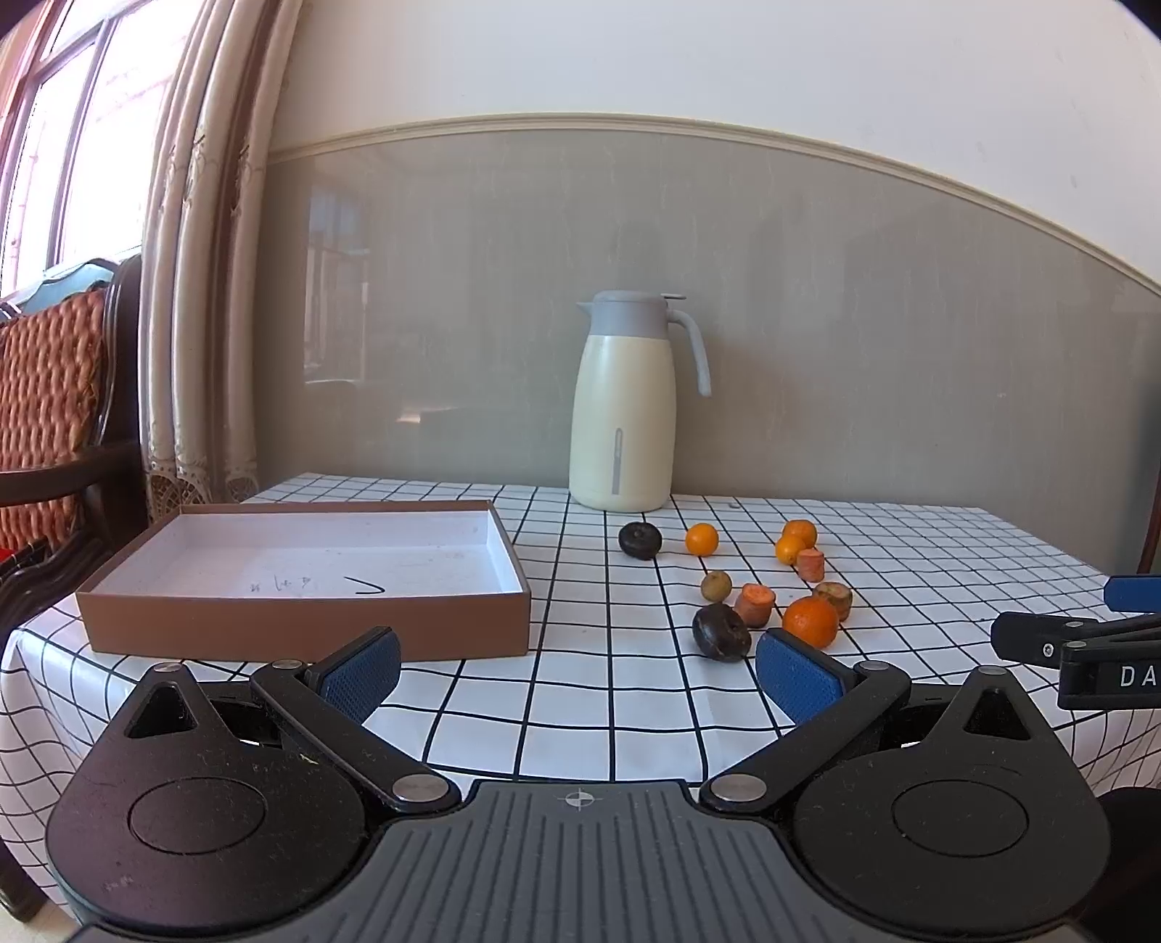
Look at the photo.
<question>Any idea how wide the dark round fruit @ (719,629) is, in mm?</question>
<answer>35 millimetres or so.</answer>
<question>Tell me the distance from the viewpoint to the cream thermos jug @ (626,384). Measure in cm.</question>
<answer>The camera is 63.3 centimetres from the cream thermos jug @ (626,384).</answer>
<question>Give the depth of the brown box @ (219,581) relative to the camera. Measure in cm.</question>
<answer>39.1 centimetres, roughly.</answer>
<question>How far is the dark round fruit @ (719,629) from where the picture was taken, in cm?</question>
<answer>The camera is 34.1 centimetres from the dark round fruit @ (719,629).</answer>
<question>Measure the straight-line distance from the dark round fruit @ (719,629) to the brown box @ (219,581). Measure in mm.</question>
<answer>Roughly 406 millimetres in a straight line.</answer>
